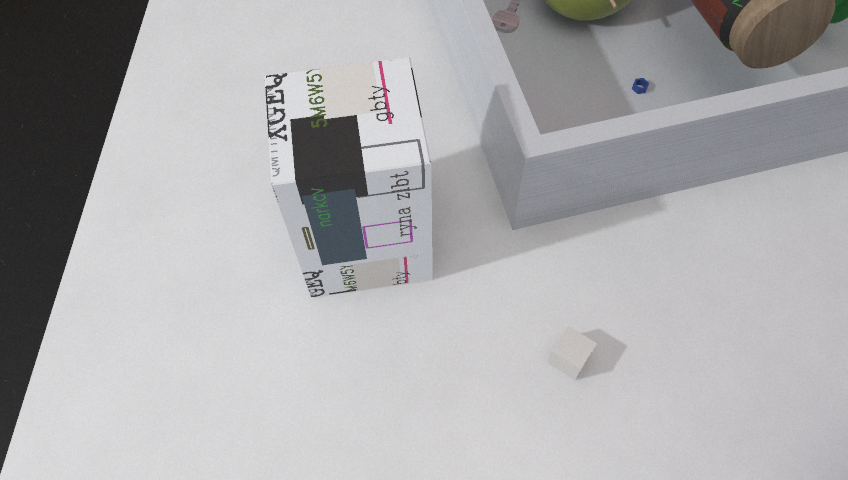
**What's the difference between how far the key at 507,18 is and how far the block at 571,352 is from the camera in millimeters?**
139 millimetres

**What's the difference between how far pixel 98,79 is and how far the box at 352,174 is from the camera in millimeters?**
1074 millimetres

**What's the difference between how far pixel 255,128 is and how far pixel 425,472 is from the camera in millimeters?**
113 millimetres

**What's the difference between how far pixel 427,95 is and how far pixel 315,260 is from the camera in millimeters?**
113 millimetres

**Can you estimate how far the block at 571,352 is from the key at 507,18 in millimeters?**
262 millimetres

